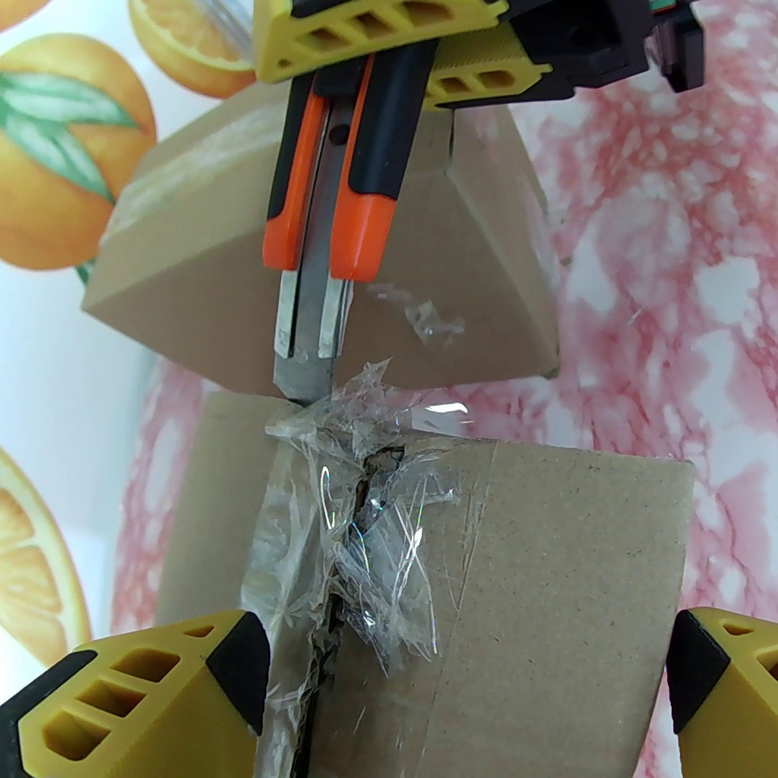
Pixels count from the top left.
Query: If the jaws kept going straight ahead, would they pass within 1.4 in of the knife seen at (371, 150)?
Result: no
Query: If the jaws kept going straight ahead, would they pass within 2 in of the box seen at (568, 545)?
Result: yes
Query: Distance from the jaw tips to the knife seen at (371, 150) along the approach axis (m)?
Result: 0.049 m ahead.
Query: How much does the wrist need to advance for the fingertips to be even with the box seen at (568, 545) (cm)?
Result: 0.7 cm or so.
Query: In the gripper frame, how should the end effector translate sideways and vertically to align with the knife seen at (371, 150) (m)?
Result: It's 0.012 m to the left and 0.083 m up in the gripper's frame.
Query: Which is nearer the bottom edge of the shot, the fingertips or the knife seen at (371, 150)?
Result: The fingertips are closer to the bottom edge than the knife seen at (371, 150).
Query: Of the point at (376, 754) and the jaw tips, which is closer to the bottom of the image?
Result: The point at (376, 754) is closer to the bottom edge than the jaw tips.
